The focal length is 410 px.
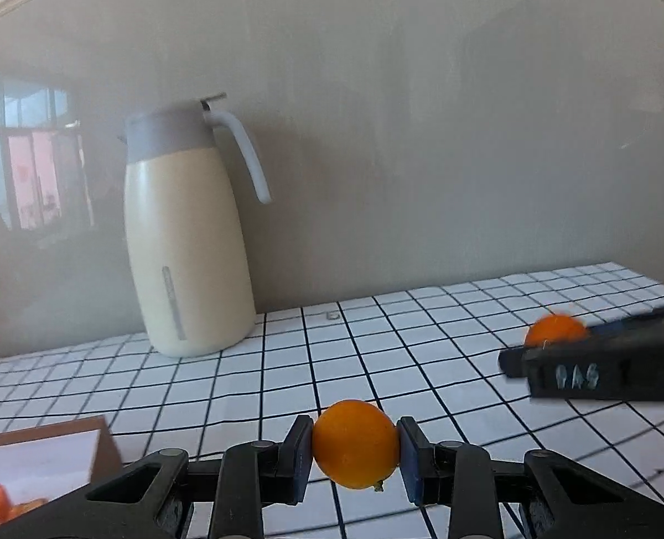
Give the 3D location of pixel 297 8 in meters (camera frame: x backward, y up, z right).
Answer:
(-0.464, 0.345, -0.049)

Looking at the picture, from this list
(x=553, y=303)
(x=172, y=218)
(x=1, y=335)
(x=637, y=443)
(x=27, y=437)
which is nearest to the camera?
(x=637, y=443)

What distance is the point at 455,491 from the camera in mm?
73

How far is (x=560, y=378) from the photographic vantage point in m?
0.131

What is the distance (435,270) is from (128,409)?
1.400 feet

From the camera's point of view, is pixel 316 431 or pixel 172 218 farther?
pixel 172 218

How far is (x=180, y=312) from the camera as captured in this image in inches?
16.11

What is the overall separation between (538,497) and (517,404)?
0.242 m

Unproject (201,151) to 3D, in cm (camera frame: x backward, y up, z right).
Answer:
(-40.5, 12.5, -13.5)

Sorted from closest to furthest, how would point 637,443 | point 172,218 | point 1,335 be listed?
point 637,443, point 172,218, point 1,335

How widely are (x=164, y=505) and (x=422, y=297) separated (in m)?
0.480

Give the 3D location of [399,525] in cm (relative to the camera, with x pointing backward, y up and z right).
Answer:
(-19.4, -14.0, 3.6)

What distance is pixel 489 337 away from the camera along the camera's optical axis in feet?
1.307

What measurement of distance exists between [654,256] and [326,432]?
0.785 metres

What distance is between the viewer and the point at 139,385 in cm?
37.9

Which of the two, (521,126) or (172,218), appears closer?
(172,218)

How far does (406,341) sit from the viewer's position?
1.356 feet

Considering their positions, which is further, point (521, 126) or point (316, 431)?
point (521, 126)

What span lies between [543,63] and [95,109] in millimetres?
634

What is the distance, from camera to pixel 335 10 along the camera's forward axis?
470mm

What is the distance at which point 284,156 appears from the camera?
51.0 cm

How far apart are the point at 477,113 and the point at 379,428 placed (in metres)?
0.514

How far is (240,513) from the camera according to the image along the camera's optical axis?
6.7cm
